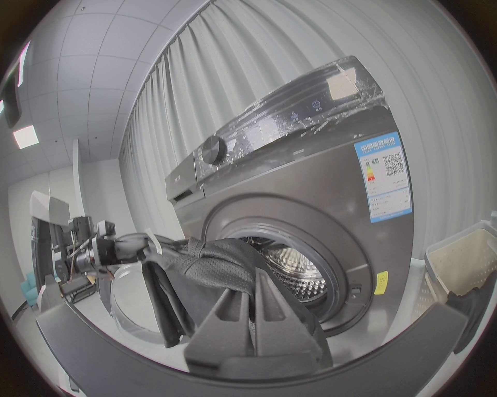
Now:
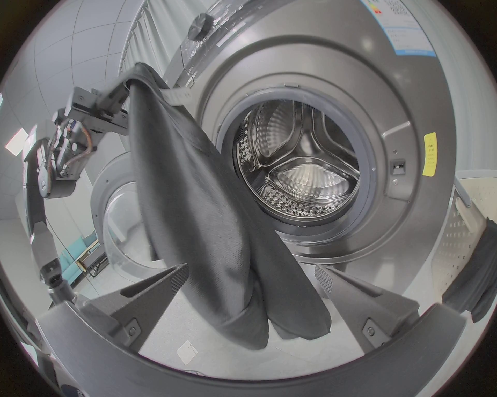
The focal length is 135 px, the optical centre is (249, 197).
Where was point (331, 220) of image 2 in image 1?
[309, 306]
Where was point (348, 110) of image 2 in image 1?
[321, 256]
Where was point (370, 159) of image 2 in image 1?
[334, 285]
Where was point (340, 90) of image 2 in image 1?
[318, 242]
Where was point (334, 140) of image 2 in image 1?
hidden
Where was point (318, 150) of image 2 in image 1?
hidden
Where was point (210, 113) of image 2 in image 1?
[216, 223]
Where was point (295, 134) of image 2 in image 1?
hidden
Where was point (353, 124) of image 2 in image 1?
[323, 265]
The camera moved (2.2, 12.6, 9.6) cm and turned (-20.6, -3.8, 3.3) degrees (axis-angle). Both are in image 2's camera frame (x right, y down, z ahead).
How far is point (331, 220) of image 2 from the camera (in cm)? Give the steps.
Same point in image 1: (309, 306)
Lens distortion: too large to triangulate
Depth: about 27.9 cm
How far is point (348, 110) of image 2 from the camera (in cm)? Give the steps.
Same point in image 1: (321, 256)
Lens distortion: too large to triangulate
Depth: about 12.5 cm
